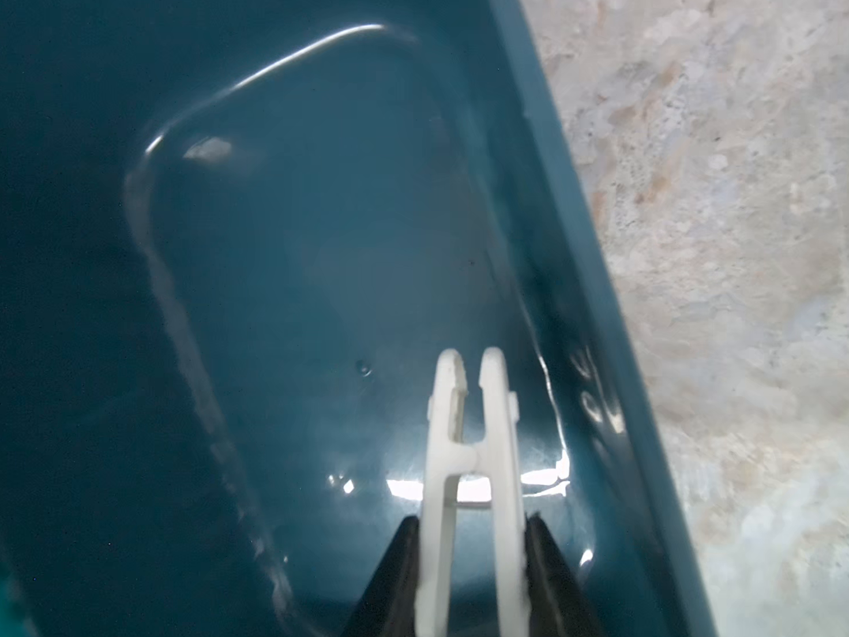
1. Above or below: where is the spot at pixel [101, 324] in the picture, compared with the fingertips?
Above.
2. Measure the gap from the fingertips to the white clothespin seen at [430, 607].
Approx. 0.021 m.
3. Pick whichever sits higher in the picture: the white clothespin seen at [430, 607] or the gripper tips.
The gripper tips.
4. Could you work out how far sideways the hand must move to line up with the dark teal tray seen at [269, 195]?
Left by 0.078 m.
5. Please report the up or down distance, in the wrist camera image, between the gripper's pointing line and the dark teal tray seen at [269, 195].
Up by 0.062 m.
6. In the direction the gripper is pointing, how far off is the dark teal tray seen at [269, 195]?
Approx. 0.081 m.
